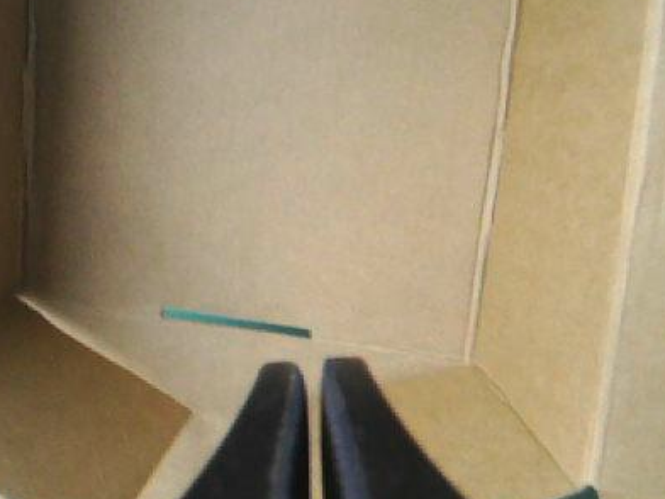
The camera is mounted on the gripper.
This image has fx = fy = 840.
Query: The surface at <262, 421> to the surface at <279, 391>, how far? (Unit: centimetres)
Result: 0.9 centimetres
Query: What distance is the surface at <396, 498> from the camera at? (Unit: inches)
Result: 3.3 inches
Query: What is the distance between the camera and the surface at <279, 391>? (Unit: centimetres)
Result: 10.7 centimetres
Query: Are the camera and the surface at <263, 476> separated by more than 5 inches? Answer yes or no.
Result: No
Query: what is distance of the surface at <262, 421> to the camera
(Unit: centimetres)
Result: 9.9 centimetres
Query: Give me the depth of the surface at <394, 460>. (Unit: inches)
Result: 3.5 inches
